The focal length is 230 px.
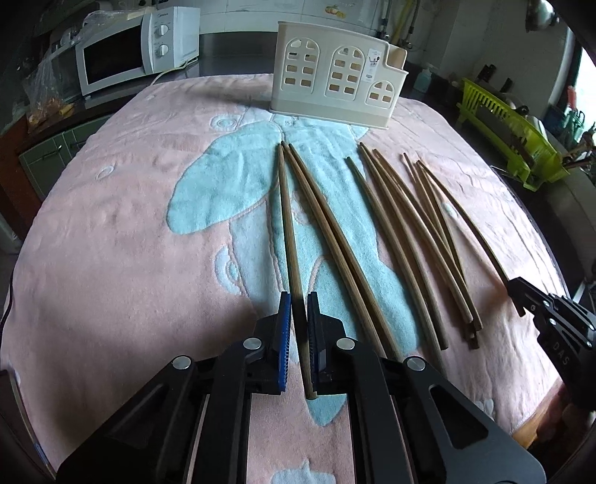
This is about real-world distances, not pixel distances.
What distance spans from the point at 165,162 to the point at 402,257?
247 millimetres

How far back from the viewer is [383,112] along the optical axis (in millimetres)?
301

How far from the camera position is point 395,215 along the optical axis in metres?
0.200

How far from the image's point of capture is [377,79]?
0.254 metres

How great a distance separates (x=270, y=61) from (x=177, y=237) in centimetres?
83.2

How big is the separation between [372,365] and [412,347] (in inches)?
3.47

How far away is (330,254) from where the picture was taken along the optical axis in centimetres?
17.0

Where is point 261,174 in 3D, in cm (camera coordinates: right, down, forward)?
(-3.7, -6.3, 20.9)

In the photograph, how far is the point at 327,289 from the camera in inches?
5.99

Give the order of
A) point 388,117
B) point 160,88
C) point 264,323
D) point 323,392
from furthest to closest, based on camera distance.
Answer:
point 160,88 > point 388,117 > point 264,323 > point 323,392

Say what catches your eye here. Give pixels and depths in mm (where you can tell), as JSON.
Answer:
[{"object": "pale blue motif", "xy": [211, 180], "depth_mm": 195}, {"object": "lime-green plastic dish rack", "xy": [507, 127]}, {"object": "white microwave oven", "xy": [126, 55]}]

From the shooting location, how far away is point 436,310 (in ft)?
0.476

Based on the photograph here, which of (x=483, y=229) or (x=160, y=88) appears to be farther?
(x=160, y=88)

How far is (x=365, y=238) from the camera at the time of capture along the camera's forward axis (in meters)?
0.182

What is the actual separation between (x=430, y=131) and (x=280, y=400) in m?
0.502

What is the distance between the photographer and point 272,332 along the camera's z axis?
9.0cm

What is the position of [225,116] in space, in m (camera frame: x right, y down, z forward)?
(-0.106, -0.175, 0.278)

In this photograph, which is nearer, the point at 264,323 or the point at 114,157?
the point at 264,323
